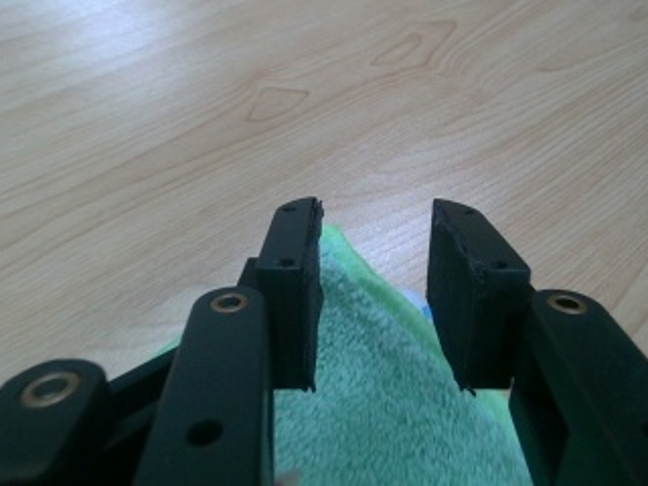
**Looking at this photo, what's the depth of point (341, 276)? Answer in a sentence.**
Its depth is about 150mm.

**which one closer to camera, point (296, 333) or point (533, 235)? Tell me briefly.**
Point (296, 333), I think.

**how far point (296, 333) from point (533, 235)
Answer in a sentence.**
My estimate is 134mm.

